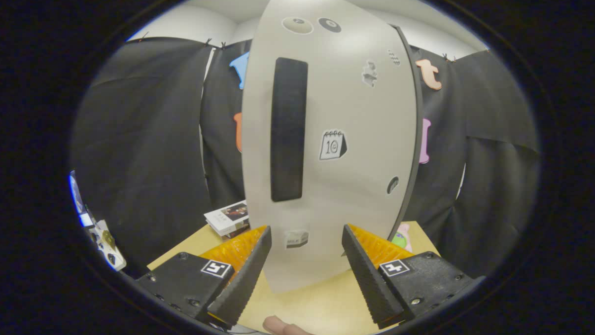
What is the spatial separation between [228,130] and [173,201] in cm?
63.7

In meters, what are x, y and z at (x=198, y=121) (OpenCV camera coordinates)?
(-0.674, -0.363, 0.913)

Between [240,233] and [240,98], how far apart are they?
0.856 m

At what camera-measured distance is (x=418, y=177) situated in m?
0.800

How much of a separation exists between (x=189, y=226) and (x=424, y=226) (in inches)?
66.90

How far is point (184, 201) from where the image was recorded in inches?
33.69

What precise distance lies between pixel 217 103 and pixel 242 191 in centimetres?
68.2

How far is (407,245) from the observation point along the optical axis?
0.491 m

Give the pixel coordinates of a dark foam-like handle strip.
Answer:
[288, 129]

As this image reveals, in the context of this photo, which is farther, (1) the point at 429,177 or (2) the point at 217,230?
(1) the point at 429,177

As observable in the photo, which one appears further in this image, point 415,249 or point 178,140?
point 178,140

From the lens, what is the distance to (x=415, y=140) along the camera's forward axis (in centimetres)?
29.3

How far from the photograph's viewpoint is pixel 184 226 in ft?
2.736

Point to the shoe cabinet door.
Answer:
(337,133)

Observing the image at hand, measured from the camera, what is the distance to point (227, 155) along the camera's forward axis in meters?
0.939

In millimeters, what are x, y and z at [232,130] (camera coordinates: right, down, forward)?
(-398, -255, 910)

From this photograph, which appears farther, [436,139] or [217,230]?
[436,139]

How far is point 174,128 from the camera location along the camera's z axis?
2.472 feet

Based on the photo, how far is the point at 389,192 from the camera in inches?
11.59
